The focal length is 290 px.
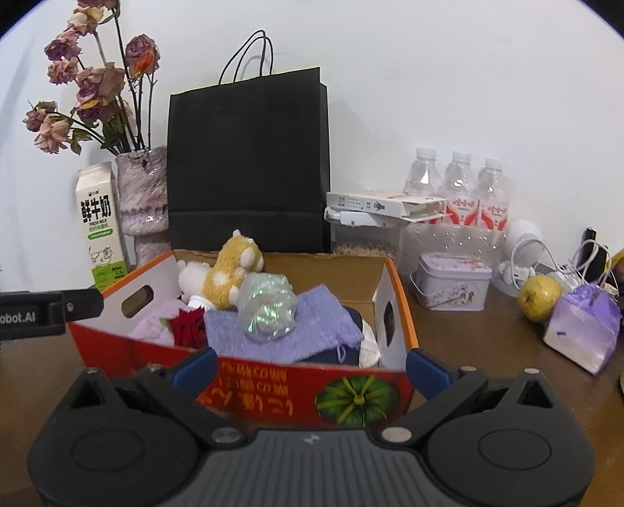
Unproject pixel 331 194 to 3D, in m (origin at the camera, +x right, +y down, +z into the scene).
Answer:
(0.026, -0.123, 0.394)

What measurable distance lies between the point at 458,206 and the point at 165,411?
453 millimetres

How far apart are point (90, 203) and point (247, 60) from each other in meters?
0.372

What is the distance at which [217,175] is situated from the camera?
384 mm

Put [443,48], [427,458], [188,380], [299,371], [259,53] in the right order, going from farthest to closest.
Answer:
[259,53] → [443,48] → [299,371] → [188,380] → [427,458]

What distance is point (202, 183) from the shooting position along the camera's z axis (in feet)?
1.285

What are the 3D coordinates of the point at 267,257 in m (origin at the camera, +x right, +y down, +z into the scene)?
(-0.062, -0.034, 0.391)

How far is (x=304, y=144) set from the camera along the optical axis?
1.115 feet

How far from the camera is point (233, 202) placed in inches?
15.55

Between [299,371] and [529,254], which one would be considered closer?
[299,371]

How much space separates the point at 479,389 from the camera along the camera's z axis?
7.2cm

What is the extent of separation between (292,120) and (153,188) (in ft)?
0.820

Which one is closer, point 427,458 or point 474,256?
point 427,458

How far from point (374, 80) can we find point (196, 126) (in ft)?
0.963

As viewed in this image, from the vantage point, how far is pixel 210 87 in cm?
33.7

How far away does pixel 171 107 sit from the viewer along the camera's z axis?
1.159 feet

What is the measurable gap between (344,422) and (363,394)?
0.111ft

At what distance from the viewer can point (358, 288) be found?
1.286 feet

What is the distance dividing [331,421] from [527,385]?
0.157m

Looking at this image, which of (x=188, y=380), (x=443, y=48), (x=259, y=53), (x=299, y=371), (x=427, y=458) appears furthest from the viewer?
(x=259, y=53)

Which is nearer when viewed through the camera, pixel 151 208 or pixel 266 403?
pixel 266 403

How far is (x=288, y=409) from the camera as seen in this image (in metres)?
0.198

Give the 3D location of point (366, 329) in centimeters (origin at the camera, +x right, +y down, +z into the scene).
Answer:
(5.9, 5.4, 31.9)
